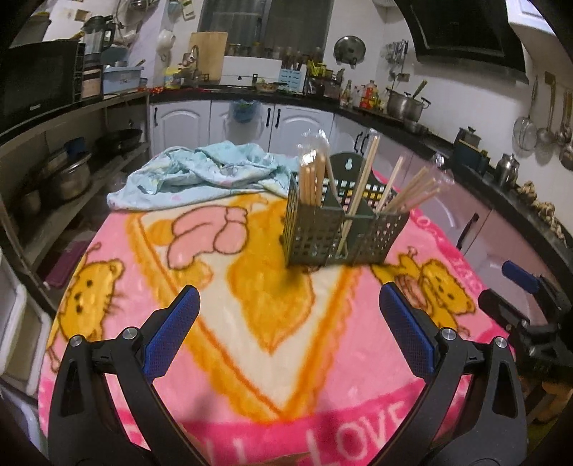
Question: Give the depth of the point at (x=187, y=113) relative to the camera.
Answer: approx. 1.179 metres

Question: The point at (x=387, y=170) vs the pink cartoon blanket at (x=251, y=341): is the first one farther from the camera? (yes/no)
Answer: yes

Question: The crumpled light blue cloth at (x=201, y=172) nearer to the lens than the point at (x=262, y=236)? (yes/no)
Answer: no

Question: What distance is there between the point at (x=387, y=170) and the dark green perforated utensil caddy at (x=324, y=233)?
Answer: approx. 0.746 metres

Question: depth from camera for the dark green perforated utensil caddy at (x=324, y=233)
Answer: approx. 0.301 metres

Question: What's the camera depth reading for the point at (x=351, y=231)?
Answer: approx. 0.316 metres

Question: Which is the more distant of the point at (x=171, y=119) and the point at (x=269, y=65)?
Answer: the point at (x=269, y=65)

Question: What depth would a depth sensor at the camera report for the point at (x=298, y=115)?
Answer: approx. 1.325 metres

